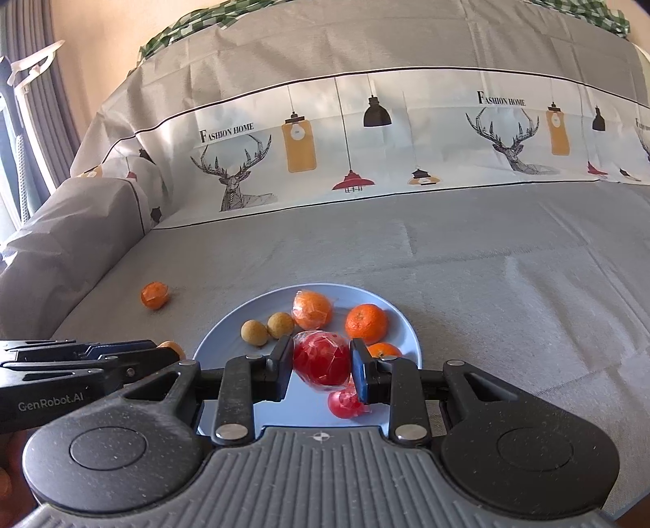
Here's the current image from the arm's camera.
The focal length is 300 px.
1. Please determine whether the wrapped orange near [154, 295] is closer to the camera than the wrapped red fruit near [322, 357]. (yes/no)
No
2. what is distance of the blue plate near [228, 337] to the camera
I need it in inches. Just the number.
11.3
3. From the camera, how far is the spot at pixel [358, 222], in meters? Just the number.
0.456
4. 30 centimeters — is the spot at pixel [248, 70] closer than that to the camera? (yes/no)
No
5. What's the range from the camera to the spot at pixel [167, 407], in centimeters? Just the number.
6.1
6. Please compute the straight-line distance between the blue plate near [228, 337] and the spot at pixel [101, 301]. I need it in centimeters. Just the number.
27.1
